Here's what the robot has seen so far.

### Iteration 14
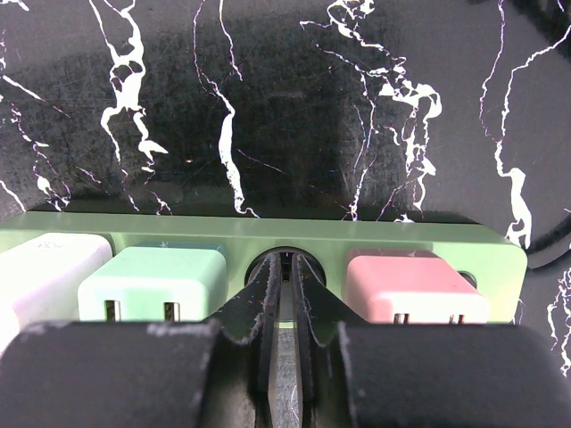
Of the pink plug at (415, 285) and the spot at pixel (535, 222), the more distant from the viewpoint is the spot at pixel (535, 222).
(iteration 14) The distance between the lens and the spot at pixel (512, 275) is 0.155m.
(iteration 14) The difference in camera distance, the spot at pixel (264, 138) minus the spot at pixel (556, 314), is -0.032m.

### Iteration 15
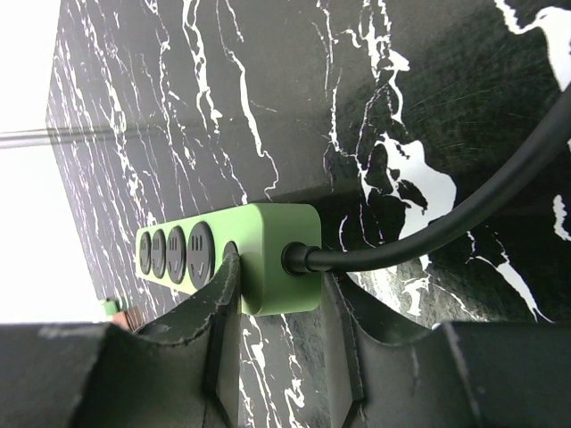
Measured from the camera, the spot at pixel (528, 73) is 0.099m away.
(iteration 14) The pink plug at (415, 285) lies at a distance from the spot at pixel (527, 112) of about 0.118m.
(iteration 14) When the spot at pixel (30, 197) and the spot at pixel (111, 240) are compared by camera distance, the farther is the spot at pixel (30, 197).
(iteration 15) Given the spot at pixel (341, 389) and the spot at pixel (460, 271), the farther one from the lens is the spot at pixel (460, 271).
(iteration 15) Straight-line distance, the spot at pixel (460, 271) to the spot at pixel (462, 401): 0.102m.
